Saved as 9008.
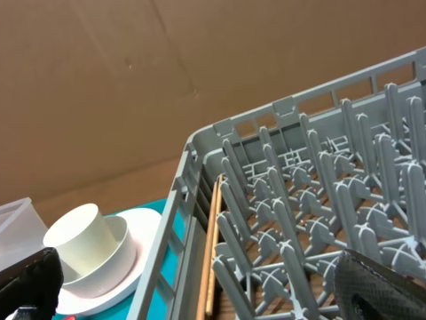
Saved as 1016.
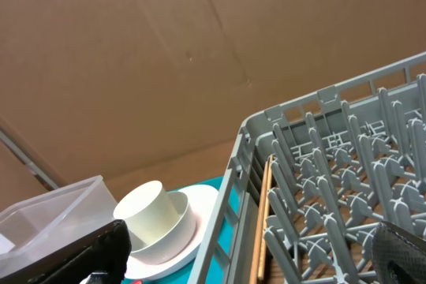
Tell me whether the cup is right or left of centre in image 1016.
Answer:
Left.
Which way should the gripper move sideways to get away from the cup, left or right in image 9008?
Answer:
Right.
